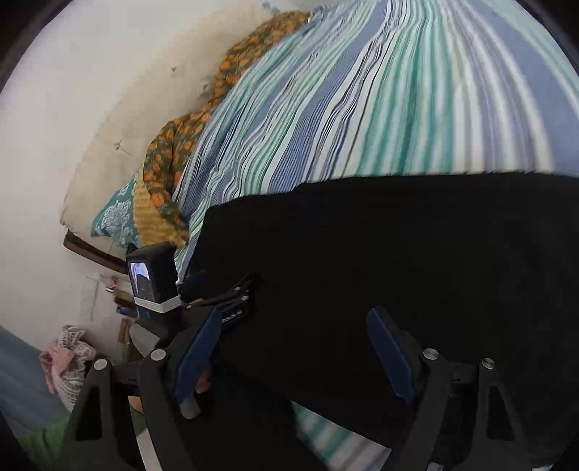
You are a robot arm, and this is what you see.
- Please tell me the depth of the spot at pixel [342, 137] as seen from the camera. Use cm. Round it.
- About 23 centimetres
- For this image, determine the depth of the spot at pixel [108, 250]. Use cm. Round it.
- About 70 centimetres
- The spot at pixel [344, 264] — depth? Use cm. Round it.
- About 17 centimetres
